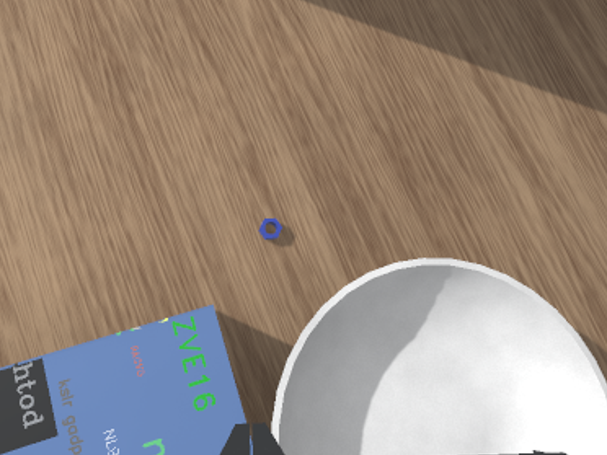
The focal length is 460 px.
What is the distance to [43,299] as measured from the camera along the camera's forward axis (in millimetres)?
198

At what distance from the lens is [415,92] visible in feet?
0.867

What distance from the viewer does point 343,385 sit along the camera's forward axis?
0.217 metres

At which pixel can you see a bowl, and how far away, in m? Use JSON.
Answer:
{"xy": [444, 374], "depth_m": 0.230}

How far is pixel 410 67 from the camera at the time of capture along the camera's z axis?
267 millimetres

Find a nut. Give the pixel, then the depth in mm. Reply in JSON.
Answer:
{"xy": [273, 222], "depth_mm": 226}

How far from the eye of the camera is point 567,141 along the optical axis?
0.278 m

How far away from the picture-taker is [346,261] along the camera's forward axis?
23.5 centimetres

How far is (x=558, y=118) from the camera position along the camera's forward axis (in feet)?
0.921

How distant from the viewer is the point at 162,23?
0.786 ft
